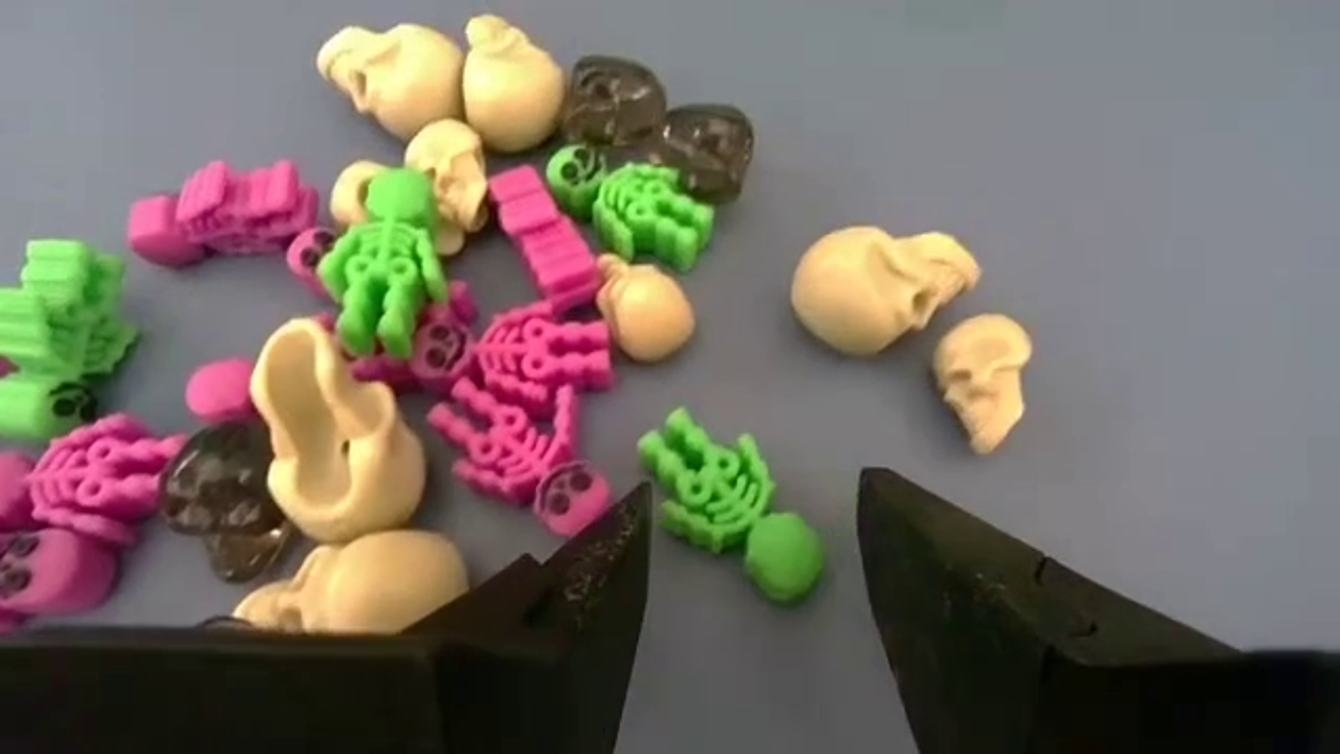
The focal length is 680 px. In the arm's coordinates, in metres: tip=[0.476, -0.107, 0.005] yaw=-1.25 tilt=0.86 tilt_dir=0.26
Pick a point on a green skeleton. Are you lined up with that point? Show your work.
Green skeleton: pixel (727, 499)
Where the gripper would land if it went straight down: (738, 502)
Gap right in the picture: about -0.002 m
Gap up in the picture: about 0.000 m
Picture right, in the arm's axes = (cos(yaw), sin(yaw)) = (cos(-1.25), sin(-1.25)) = (0.315, -0.949)
Picture up, in the arm's axes = (-sin(yaw), cos(yaw)) = (0.949, 0.315)
Move = gap right * picture right + gap up * picture up = -0.002 * (0.315, -0.949) + 0.000 * (0.949, 0.315) = (-0.001, 0.002) m
New position = tip + move = (0.476, -0.107) + (-0.001, 0.002) = (0.475, -0.105) m
Distance to move = sqrt((-0.001)^2 + 0.002^2) = 0.002 m
Lined up (within 0.02 m)? 0.002 < 0.02, so yes
